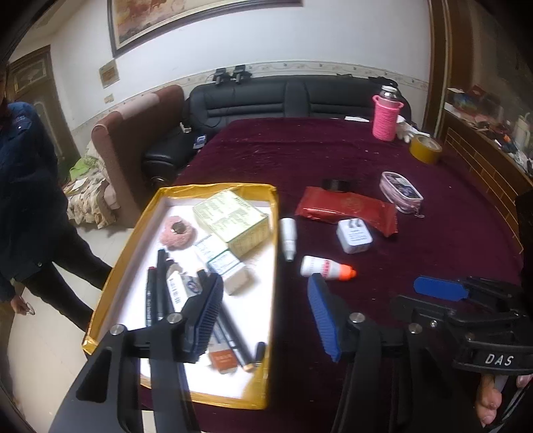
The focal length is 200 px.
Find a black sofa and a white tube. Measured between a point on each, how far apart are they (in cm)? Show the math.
Black sofa: pixel (266, 100), depth ≈ 133.6 cm
White tube: pixel (288, 238), depth ≈ 28.4 cm
Offset across the image ≈ 94.9 cm
Depth offset = 133.6 − 28.4 = 105.2 cm
Distance = √(offset across the image² + depth offset²) = √(94.9² + 105.2²) = 141.7 cm
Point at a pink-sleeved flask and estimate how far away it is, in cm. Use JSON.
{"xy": [386, 113], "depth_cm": 47.8}
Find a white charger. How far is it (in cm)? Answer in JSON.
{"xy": [354, 235], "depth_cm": 27.2}
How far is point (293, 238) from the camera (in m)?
0.286
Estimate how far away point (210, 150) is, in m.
0.556
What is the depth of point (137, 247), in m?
0.281
